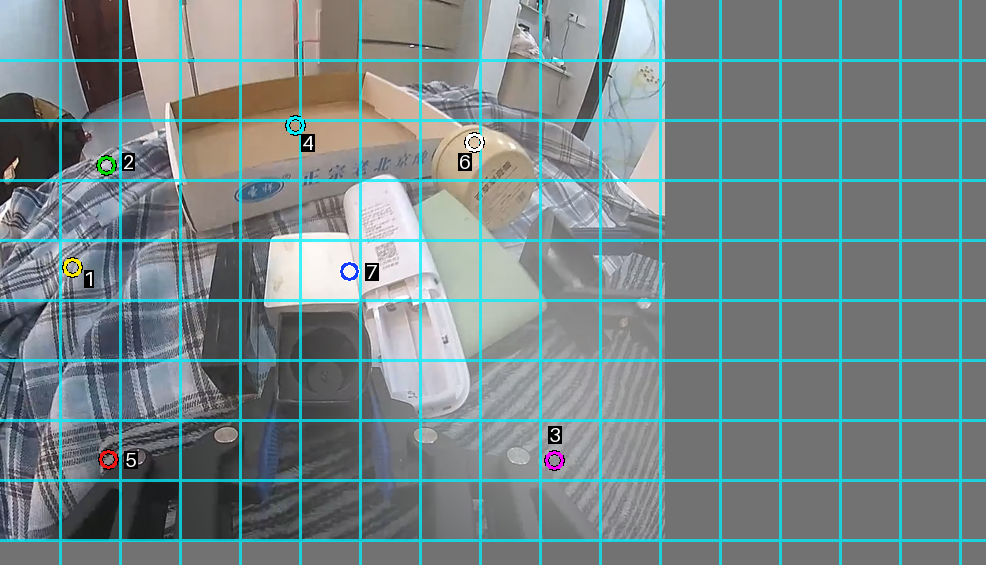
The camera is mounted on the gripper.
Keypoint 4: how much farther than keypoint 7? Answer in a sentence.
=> The extra depth of keypoint 4 over keypoint 7 is 14.2 centimeters.
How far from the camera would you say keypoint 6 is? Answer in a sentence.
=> The camera sees keypoint 6 at a depth of 17.8 centimeters.
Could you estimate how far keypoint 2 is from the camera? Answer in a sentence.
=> From the lens, keypoint 2 is about 23.0 centimeters away.
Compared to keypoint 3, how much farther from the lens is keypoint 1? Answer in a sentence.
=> Along the optical axis, keypoint 1 is offset behind keypoint 3 by 7.1 centimeters.
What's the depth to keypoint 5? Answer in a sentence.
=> The estimated depth of keypoint 5 from the camera is 8.7 centimeters.
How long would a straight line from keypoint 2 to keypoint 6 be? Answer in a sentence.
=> The distance separating keypoint 2 and keypoint 6 is roughly 31.3 centimeters.
